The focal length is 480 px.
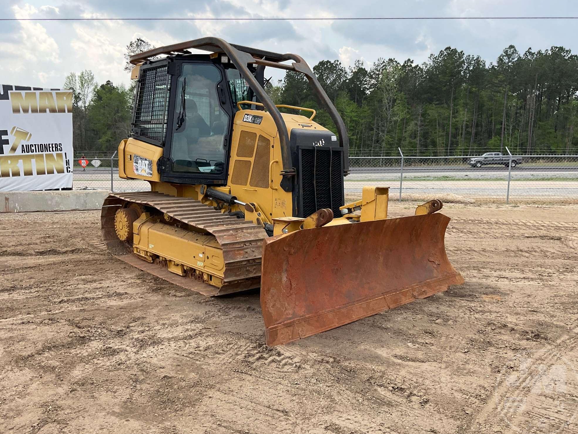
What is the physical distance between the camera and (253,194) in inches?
228

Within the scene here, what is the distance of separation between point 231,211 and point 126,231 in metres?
2.09

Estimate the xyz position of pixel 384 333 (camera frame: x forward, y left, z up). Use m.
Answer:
(4.53, -0.90, -1.09)

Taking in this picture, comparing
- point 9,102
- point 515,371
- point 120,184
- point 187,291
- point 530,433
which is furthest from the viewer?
point 120,184

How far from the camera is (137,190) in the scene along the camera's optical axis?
17.6 m

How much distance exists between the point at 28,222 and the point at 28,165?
2.51m

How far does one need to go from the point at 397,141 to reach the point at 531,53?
22.7 metres

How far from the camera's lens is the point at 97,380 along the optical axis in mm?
3531

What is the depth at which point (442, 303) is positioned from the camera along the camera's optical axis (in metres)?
5.46

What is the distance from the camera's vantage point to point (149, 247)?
6609 mm

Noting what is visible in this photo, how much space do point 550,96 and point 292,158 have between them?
211 ft

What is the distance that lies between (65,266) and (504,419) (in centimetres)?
611

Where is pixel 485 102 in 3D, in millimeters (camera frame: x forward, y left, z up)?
(60298, -24602, 14364)

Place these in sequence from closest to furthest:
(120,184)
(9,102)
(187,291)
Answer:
(187,291) → (9,102) → (120,184)

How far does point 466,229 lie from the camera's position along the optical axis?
10486 mm

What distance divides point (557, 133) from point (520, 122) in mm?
4988

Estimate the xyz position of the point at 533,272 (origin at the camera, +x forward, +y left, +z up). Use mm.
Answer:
(6951, -3526, -798)

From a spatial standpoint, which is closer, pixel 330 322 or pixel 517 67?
pixel 330 322

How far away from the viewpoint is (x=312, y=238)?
4.61 metres

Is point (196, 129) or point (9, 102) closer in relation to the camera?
point (196, 129)

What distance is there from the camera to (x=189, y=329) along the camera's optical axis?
180 inches

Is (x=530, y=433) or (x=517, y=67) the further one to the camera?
(x=517, y=67)

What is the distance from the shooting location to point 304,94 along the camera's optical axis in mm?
53105
